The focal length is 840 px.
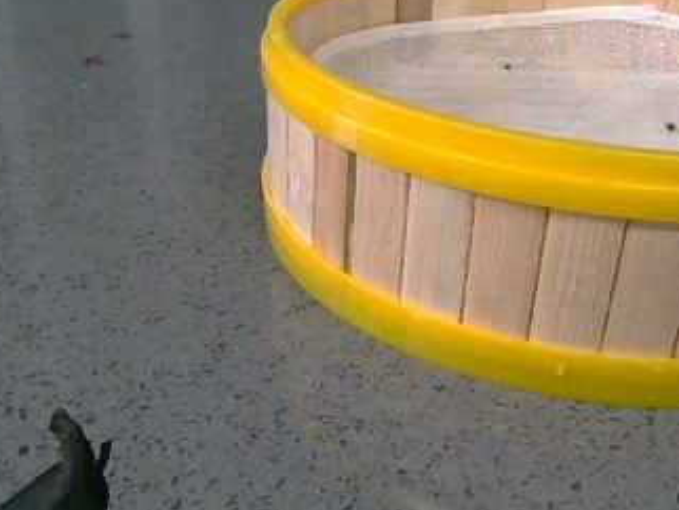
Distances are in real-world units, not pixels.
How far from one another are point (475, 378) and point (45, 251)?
5.71 inches

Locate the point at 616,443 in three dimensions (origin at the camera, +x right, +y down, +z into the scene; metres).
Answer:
(0.067, 0.045, 0.198)

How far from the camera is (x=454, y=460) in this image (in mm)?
192

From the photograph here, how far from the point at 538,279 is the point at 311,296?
7.8 centimetres

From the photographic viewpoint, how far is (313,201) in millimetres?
237

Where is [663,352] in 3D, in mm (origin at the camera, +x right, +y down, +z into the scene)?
(79, 24, 202)

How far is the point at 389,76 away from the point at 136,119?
11.5 cm

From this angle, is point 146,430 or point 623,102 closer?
point 146,430

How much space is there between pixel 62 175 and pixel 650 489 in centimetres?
23.8

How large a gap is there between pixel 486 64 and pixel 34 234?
0.639ft

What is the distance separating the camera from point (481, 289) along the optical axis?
207 mm

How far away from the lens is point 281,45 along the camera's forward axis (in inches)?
9.55

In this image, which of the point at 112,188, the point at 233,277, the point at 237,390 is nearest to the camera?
the point at 237,390

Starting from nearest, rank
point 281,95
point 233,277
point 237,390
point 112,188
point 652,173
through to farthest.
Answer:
point 652,173 < point 237,390 < point 281,95 < point 233,277 < point 112,188

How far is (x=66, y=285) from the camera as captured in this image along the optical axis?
0.840 feet

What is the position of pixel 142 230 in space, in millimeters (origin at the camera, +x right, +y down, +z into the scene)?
(-66, -8, 286)

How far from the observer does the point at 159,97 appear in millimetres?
401

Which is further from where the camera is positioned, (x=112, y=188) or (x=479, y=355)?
(x=112, y=188)

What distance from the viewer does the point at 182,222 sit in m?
0.293

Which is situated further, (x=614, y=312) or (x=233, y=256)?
(x=233, y=256)

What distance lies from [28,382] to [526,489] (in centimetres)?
12.6

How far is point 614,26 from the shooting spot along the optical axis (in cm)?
37.0

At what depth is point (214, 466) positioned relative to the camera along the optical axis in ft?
0.619
